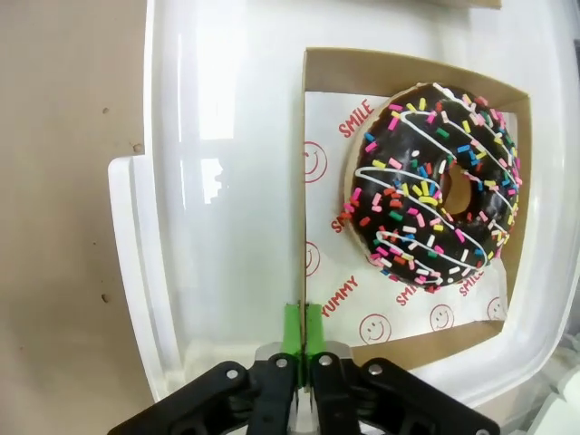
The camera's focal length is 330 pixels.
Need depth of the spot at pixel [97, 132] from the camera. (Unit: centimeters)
Around 13.2 cm.
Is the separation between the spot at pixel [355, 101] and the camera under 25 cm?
yes
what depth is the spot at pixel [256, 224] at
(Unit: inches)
Its depth is about 5.9 in.
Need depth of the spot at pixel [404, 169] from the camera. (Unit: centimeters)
It's 11.6 cm away.
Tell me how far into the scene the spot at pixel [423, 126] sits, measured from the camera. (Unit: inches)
4.5 in, roughly.
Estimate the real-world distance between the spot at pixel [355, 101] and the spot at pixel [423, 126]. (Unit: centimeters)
Just about 3.7 cm.
